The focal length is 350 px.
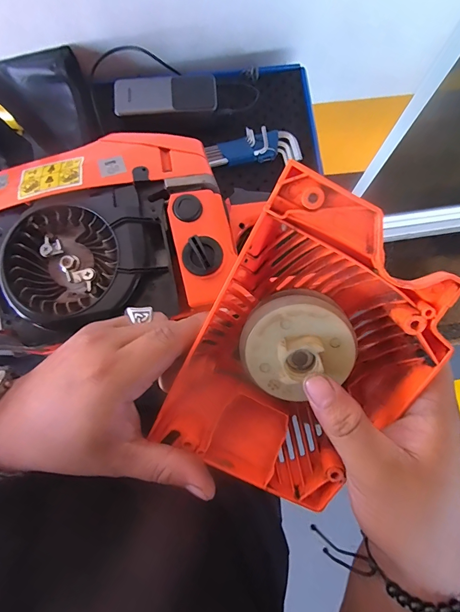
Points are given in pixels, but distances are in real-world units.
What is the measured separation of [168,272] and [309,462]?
18.8 centimetres

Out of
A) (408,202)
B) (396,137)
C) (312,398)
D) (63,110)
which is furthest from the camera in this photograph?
(408,202)

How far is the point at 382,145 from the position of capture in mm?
780

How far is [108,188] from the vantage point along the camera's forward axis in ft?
1.038

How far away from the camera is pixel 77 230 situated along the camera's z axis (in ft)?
1.055

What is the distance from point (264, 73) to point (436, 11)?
253 mm

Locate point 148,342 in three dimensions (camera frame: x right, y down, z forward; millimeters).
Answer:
(-47, 21, 205)

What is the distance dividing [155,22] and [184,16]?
0.037 meters

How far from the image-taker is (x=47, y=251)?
12.33 inches

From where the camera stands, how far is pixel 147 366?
202mm

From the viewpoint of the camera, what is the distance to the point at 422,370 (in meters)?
0.200

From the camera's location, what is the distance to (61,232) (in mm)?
321

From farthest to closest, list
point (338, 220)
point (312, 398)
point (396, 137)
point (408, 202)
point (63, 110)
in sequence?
1. point (408, 202)
2. point (396, 137)
3. point (63, 110)
4. point (312, 398)
5. point (338, 220)

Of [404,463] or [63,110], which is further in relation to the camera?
[63,110]

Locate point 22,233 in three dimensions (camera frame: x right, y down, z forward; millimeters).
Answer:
(-179, -62, 309)

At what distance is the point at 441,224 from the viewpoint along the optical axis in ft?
4.609

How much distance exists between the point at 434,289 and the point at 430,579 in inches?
6.07

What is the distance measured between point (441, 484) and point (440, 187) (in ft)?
4.914

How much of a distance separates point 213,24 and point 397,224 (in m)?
1.139

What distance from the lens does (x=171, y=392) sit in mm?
223

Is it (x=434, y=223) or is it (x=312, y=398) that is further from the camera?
(x=434, y=223)

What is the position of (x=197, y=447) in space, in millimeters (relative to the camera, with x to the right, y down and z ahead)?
(-20, 90, 224)

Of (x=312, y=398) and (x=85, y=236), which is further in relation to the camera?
(x=85, y=236)
